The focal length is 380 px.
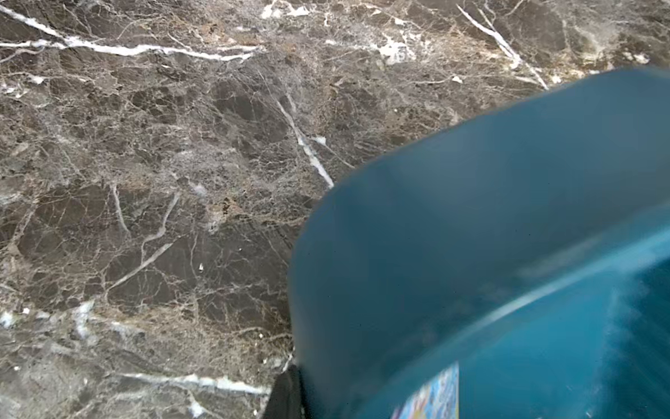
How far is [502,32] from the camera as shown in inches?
14.43

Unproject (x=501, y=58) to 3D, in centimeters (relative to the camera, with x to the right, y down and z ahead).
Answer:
(15.5, -13.3, 35.6)

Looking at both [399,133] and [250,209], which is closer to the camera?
[250,209]

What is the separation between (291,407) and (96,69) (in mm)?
297

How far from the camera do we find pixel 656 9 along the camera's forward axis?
0.420 m

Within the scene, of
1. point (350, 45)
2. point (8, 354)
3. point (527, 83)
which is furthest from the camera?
point (527, 83)

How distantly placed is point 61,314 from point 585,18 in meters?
0.518

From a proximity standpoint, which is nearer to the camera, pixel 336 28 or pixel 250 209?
pixel 250 209

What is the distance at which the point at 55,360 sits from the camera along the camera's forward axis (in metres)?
0.216

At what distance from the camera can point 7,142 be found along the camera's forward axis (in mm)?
244

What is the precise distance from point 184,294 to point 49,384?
8.4 cm

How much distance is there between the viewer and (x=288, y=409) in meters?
0.077

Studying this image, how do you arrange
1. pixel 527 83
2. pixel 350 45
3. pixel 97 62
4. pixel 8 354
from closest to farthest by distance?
pixel 8 354, pixel 97 62, pixel 350 45, pixel 527 83

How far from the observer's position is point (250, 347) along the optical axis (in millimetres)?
240

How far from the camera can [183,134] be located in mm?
272

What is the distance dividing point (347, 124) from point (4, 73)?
26.3 cm

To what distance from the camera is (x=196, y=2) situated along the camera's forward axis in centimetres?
30.9

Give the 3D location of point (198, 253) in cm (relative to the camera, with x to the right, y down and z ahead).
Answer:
(-9.1, 2.7, 25.0)

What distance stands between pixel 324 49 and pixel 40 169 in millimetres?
233

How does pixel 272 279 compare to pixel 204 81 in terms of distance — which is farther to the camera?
pixel 204 81

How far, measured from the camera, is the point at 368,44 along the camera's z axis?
1.086ft

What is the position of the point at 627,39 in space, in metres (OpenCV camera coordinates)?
(0.296, -0.163, 0.396)

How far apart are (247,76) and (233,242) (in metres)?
0.130
